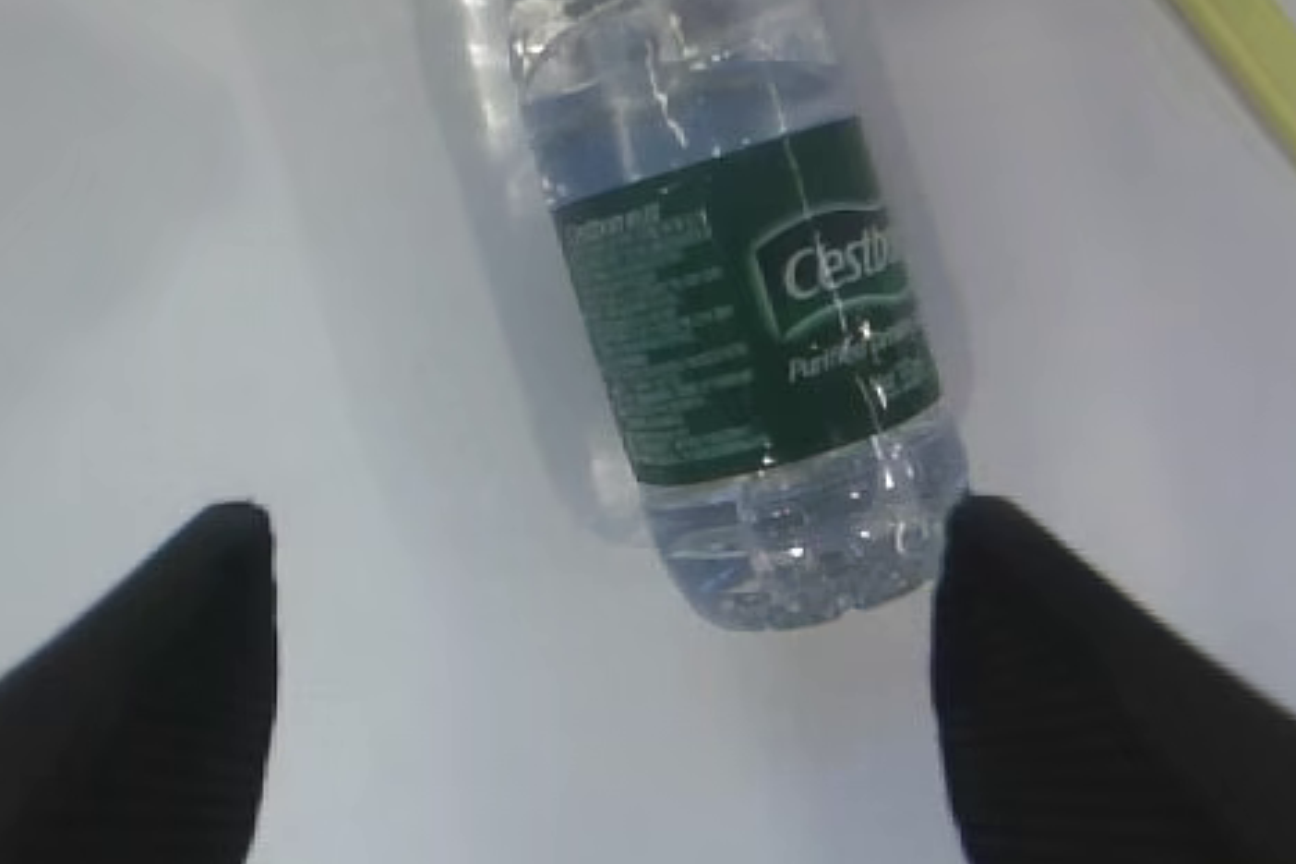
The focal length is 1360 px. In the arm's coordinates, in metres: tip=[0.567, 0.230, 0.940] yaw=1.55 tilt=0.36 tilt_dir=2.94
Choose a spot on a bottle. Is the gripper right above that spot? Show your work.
Bottle: pixel (790, 441)
Going straight down, the gripper lands at: (539, 381)
Error right in the picture ≈ 0.040 m
Error up in the picture ≈ -0.004 m
Picture right, in the arm's axes = (cos(yaw), sin(yaw)) = (cos(1.55), sin(1.55)) = (0.021, 1.000)
Picture up, in the arm's axes = (-sin(yaw), cos(yaw)) = (-1.000, 0.021)
Move = error right * picture right + error up * picture up = 0.040 * (0.021, 1.000) + (-0.004) * (-1.000, 0.021) = (0.005, 0.040) m
Goal = tip + move = (0.567, 0.230) + (0.005, 0.040) = (0.572, 0.270) m
Distance to move = sqrt(0.005^2 + 0.040^2) = 0.040 m
Lined up (within 0.02 m)? 0.040 >= 0.02, so no
